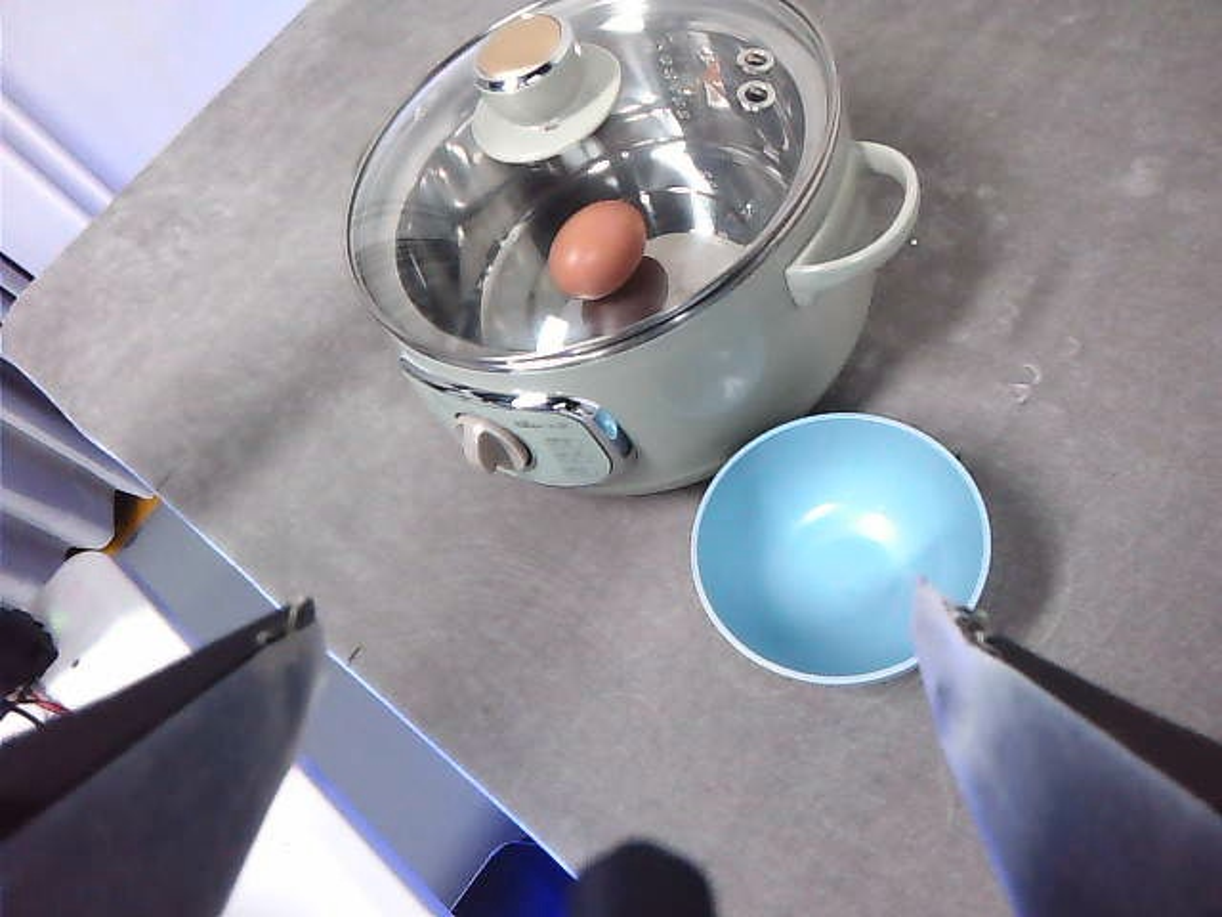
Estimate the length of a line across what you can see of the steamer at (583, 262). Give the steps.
True size ≈ 22.3 cm
Edges: (411, 379), (838, 90)
Size in pixels = √((838 - 411)² + (379 - 90)²) = 516 px
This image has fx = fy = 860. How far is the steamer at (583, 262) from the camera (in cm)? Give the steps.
Depth = focal length · true size / size in pixels = 860 · 22.3 / 516 = 37.2 cm
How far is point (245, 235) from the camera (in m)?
0.69
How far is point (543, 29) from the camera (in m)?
0.35
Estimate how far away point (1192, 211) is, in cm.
43.0
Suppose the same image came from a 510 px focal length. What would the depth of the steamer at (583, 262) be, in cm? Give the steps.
Depth = focal length · true size / size in pixels = 510 · 22.3 / 516 = 22.0 cm
